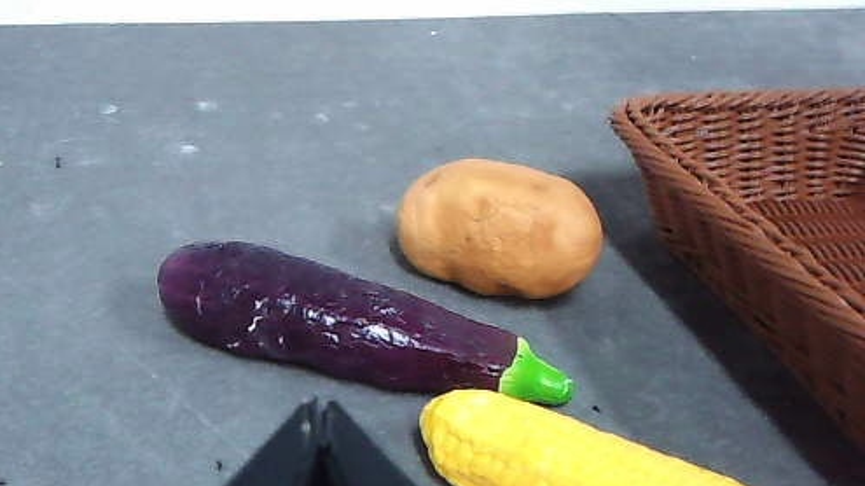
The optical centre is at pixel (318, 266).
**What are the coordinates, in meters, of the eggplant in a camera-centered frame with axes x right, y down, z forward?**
[-0.024, 0.013, 0.308]

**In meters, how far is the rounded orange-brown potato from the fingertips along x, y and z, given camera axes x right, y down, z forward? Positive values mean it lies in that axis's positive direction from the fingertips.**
[0.074, -0.044, 0.209]

